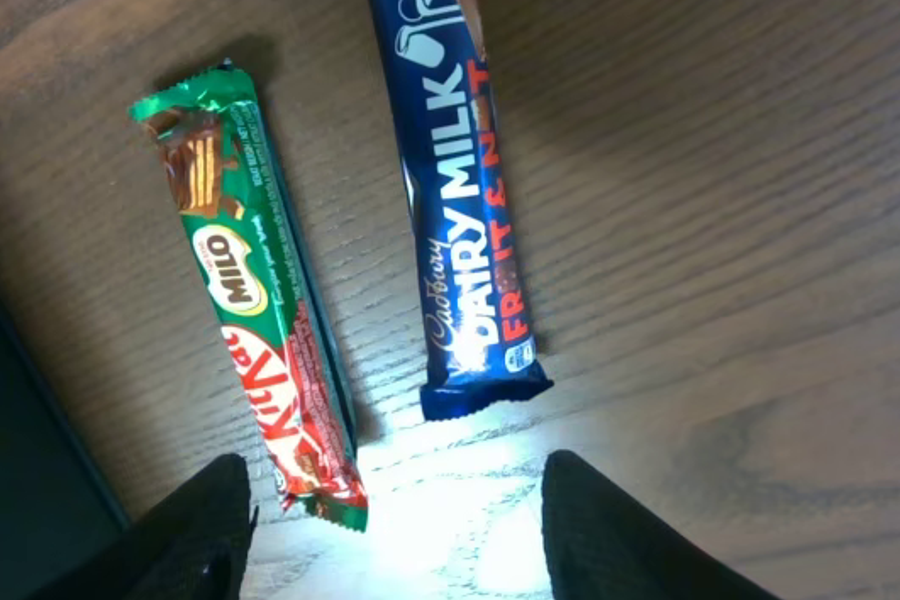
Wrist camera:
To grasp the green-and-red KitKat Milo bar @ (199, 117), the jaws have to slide left.
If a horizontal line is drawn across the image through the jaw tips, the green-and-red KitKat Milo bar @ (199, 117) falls above it.
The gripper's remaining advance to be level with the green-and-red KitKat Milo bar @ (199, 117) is 8 cm.
